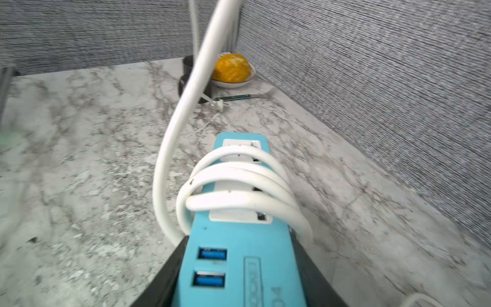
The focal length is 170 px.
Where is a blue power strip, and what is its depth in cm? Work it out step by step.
Position in the image: (239, 269)
Edge pixels: (183, 258), (295, 258)
Apparent size = 295 - 183 = 112 px
True size ≈ 4.7 cm
Depth = focal length · true size / apparent size = 170 · 4.7 / 112 = 7.1 cm
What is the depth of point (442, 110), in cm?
32.3
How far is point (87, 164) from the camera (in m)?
0.335
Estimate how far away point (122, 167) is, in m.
0.340
